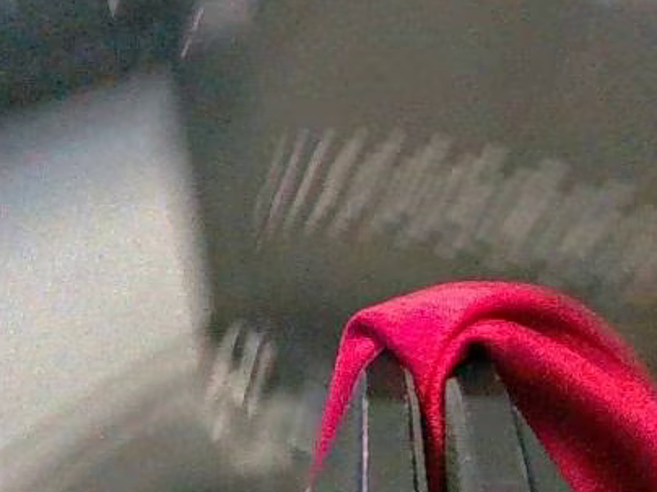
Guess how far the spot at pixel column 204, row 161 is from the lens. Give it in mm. roughly 384mm
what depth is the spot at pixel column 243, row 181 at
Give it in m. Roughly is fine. roughly 0.36m
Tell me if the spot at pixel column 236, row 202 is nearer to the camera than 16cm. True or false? false
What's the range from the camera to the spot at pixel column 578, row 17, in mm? roughly 188mm
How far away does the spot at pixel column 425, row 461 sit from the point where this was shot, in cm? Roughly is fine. roughly 8cm
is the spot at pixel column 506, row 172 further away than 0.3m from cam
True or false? false
